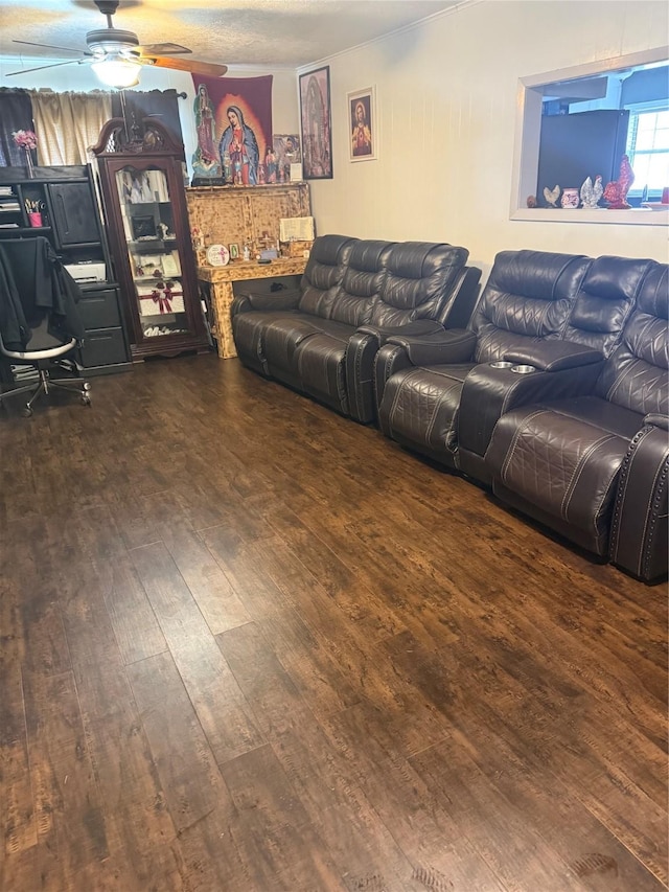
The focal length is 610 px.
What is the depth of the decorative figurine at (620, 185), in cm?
324.2
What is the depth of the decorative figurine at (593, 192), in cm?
336.7
